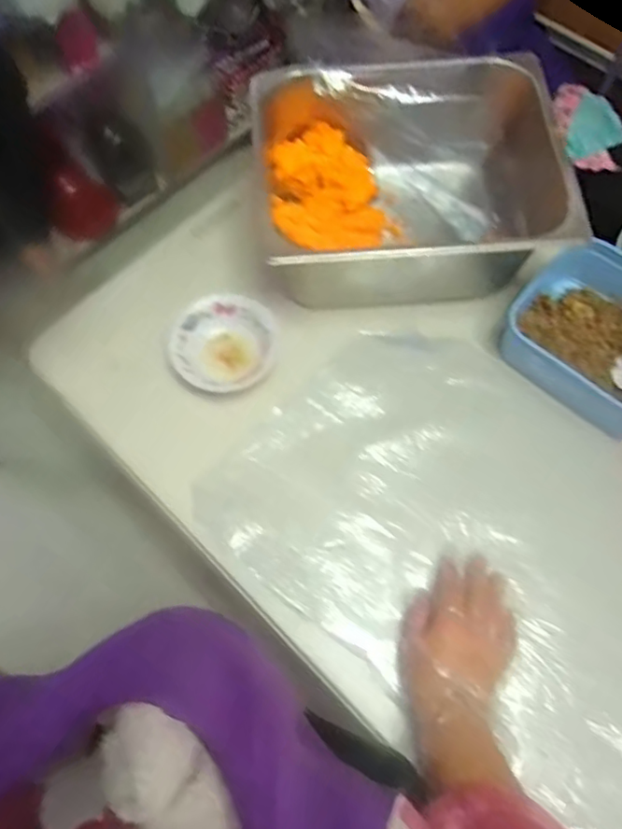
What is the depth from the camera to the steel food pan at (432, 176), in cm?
66.7
